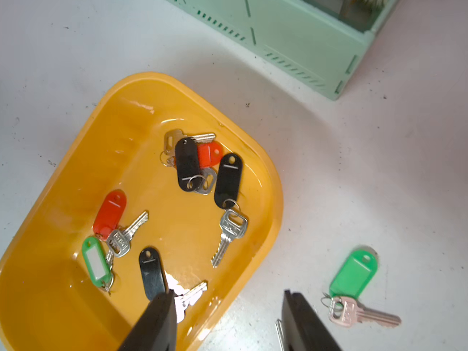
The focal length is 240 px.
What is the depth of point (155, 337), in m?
0.071
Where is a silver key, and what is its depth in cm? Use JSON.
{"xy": [350, 312], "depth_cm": 20.2}
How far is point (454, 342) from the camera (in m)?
0.187
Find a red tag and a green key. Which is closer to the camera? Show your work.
Red tag: at (113, 204), depth: about 25.1 cm
Green key: at (359, 268), depth: about 20.0 cm
Depths: 20.0 < 25.1
Answer: green key
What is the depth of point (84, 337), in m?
0.239
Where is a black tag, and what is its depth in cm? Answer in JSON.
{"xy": [227, 186], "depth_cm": 22.3}
